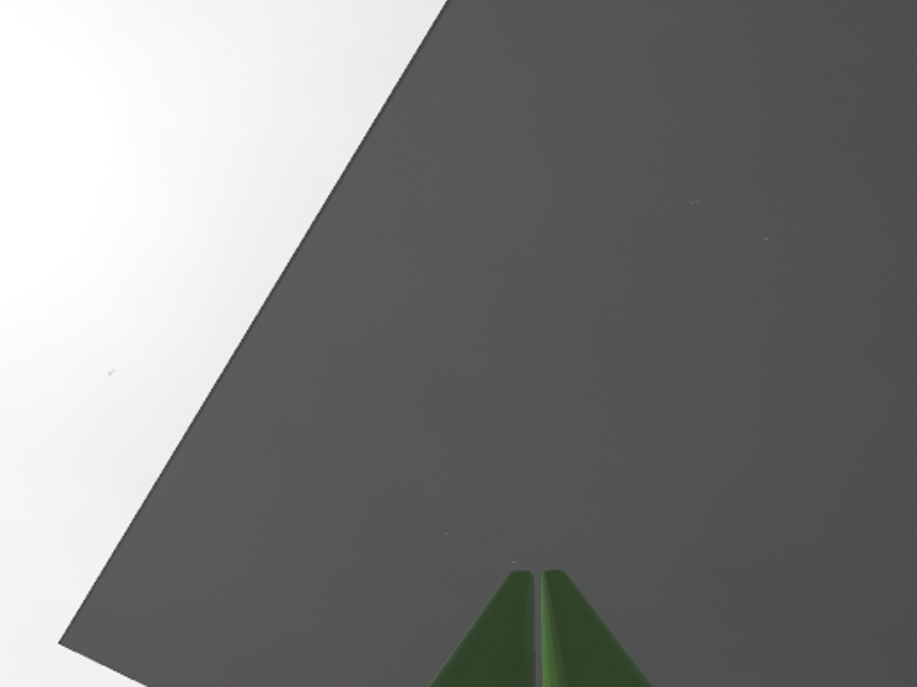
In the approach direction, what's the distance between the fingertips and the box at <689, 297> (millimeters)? 62 millimeters
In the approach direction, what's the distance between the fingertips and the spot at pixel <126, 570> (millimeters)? 68 millimeters
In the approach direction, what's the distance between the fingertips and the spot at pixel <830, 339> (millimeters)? 62 millimeters
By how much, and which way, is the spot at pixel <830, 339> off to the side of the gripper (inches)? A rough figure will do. right 2 inches
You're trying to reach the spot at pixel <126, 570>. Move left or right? left
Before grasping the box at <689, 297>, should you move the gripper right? yes
